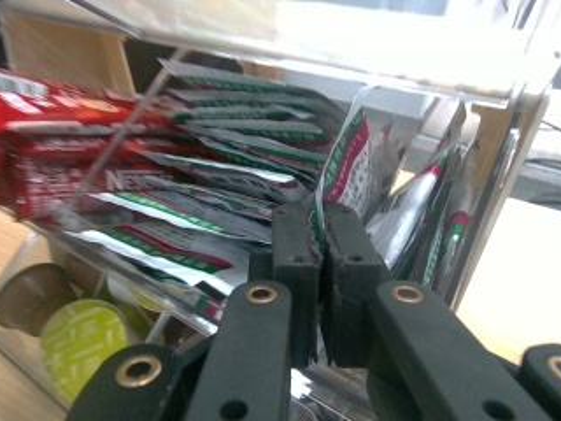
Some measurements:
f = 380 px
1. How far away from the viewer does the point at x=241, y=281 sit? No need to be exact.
Somewhere near 10 cm.
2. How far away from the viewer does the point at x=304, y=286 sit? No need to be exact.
Somewhere near 8 cm.
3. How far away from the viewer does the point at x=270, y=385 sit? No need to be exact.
Somewhere near 5 cm.
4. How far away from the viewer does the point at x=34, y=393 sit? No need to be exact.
Somewhere near 29 cm.
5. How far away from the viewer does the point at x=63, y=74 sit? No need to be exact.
Somewhere near 25 cm.
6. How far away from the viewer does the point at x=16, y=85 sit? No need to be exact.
Somewhere near 16 cm.
